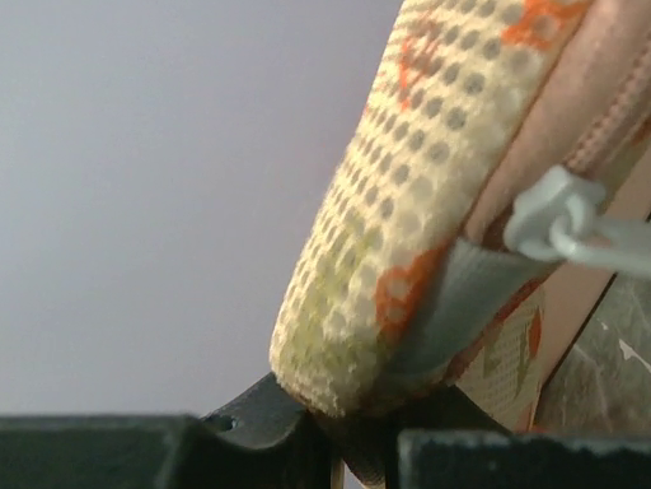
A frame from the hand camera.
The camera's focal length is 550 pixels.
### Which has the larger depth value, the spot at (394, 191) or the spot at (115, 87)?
spot at (115, 87)

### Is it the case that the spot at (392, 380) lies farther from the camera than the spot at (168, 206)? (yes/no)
no

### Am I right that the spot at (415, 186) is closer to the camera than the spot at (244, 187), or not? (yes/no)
yes

